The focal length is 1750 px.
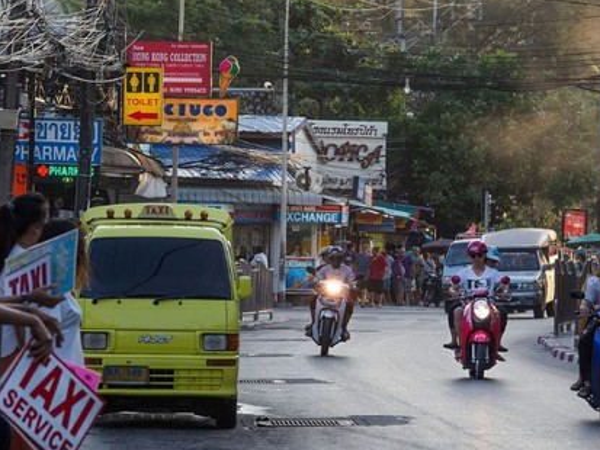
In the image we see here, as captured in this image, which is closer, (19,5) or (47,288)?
(47,288)

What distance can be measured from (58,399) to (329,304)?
19.3 meters

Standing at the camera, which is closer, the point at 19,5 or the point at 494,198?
the point at 19,5

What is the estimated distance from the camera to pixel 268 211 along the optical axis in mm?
59213

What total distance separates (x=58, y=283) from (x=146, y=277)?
27.1ft

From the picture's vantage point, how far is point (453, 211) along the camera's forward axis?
240ft

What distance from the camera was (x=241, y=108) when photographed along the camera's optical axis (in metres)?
71.7

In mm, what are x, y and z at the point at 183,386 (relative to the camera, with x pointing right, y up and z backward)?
(-1018, -1419, -15346)

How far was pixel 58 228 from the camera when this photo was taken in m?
8.83

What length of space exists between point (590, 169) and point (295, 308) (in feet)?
87.2

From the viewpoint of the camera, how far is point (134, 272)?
1619 cm

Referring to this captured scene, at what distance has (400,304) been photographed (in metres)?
57.4

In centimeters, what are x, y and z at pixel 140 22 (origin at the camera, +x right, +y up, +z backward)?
(-625, 793, -6829)

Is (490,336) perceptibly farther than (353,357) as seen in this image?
No

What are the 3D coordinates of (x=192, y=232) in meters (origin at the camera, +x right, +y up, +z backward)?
(-1.02, -0.08, -16.58)

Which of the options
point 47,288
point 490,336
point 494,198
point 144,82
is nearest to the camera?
point 47,288

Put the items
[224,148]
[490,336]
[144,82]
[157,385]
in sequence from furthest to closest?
[224,148] > [144,82] > [490,336] > [157,385]

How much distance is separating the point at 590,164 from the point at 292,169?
15.7 meters

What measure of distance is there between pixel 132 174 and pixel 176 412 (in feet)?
78.0

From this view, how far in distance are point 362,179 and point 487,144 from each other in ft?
19.5

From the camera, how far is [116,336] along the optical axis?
15.4 m

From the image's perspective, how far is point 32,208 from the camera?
8.61m

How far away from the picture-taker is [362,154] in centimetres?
6861
